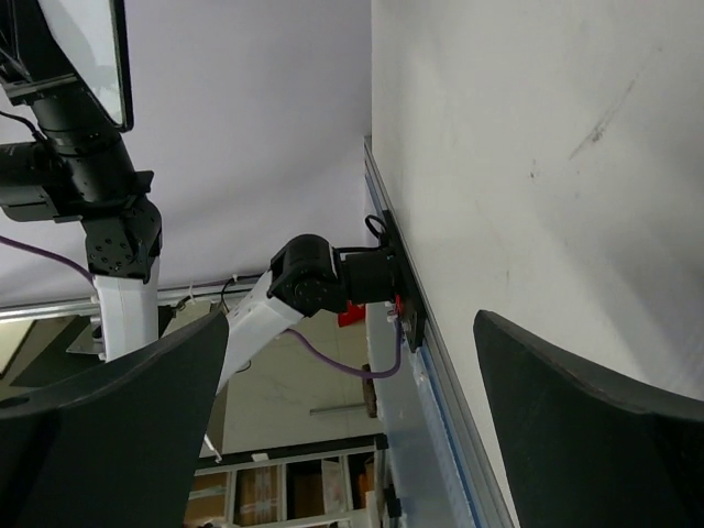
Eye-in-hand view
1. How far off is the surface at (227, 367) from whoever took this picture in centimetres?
55.0
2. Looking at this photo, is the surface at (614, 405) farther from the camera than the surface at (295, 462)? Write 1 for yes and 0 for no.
0
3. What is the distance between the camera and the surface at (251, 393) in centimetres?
294.2
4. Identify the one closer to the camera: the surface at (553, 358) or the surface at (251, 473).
surface at (553, 358)
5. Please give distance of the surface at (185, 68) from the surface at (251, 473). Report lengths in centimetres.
258.0
